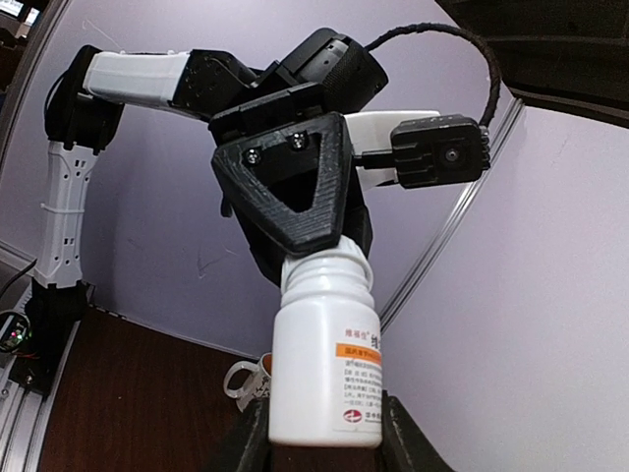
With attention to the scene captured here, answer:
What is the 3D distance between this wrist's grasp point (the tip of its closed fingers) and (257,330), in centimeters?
74.8

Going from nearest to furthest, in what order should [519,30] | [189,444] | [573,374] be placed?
1. [189,444]
2. [573,374]
3. [519,30]

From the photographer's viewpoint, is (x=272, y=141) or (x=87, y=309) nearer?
(x=272, y=141)

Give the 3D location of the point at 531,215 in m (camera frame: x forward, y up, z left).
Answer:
(0.682, 0.042, -0.502)

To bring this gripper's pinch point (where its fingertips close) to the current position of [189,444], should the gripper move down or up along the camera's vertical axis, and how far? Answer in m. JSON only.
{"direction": "down", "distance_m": 0.281}

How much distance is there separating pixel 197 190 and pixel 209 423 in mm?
436

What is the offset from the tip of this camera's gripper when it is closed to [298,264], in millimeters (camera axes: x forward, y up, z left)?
(9, 45, 8)

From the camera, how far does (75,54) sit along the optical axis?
0.423 m

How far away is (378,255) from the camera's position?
83.6cm

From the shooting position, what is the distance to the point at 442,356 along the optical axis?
0.731 metres

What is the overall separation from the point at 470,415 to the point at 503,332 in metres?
0.196

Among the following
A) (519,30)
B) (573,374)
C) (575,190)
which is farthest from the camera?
(519,30)

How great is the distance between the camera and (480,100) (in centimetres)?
76.0

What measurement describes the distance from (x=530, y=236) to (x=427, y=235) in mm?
285

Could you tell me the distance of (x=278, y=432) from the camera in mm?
71

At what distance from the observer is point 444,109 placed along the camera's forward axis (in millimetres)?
733

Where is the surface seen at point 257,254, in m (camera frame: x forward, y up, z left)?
(0.171, -0.011, 0.032)

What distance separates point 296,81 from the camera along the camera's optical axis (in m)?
0.229

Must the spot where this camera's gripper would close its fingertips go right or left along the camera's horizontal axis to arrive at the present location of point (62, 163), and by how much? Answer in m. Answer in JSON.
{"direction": "left", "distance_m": 0.322}

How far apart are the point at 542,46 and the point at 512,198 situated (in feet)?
8.353

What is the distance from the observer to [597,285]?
49.4cm

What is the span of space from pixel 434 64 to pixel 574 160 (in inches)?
16.08

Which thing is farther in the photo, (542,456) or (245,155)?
(542,456)

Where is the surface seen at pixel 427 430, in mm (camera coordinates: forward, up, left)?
(664, -462, -253)

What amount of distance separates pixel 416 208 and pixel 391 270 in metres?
0.177

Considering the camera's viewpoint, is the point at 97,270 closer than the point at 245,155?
No

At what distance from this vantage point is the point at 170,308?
695 mm
